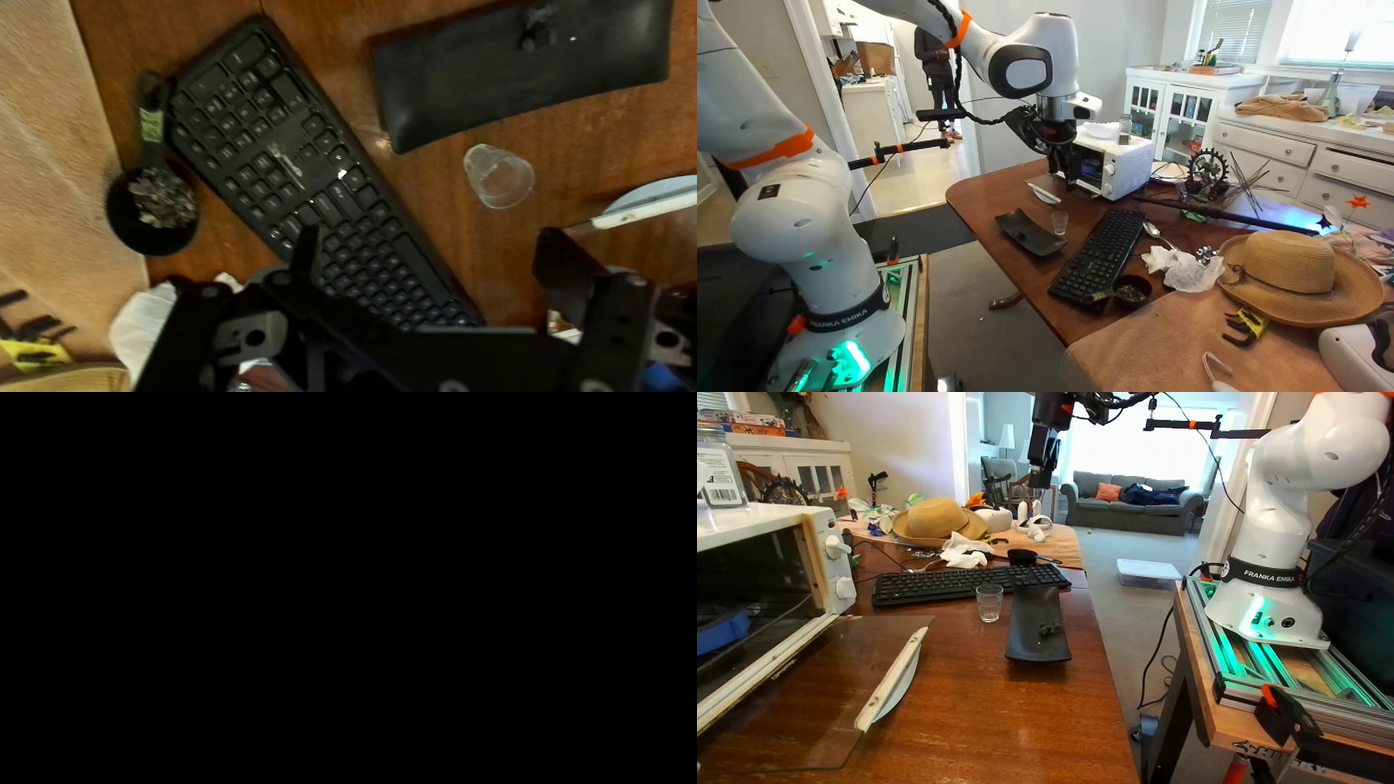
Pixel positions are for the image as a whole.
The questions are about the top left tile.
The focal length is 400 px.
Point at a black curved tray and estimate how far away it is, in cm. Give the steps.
Position in the image: (462, 81)
Opposite edges: (377, 100), (671, 18)
Size in the image = √((671 - 377)² + (100 - 18)²) = 305 px
Physical size ≈ 26.3 cm
Distance = focal length × physical size / size in the image = 400 × 26.3 / 305 = 34.5 cm
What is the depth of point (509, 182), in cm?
41.1
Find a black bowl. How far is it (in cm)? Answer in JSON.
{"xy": [122, 218], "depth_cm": 37.4}
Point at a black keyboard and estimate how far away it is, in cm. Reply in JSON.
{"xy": [327, 218], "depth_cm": 40.4}
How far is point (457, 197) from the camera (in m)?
0.427
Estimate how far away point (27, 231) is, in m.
0.391
